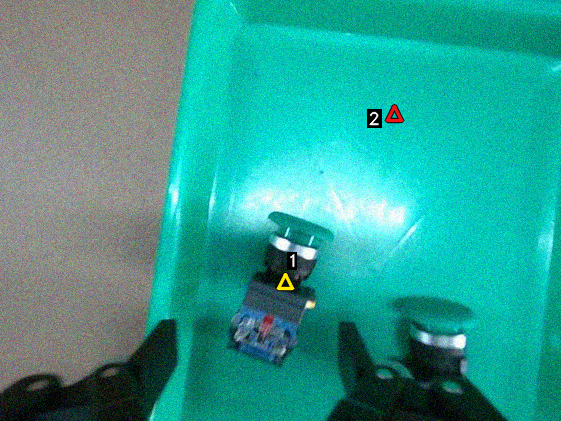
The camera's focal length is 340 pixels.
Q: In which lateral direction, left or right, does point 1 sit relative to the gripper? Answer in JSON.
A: {"value": "right"}
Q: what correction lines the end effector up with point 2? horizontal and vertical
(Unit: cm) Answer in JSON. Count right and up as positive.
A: {"right_cm": 8.3, "up_cm": 11.6}
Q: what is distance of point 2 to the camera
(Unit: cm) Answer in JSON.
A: {"value_cm": 21.5}
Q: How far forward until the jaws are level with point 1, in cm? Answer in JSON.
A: {"value_cm": 2.6}
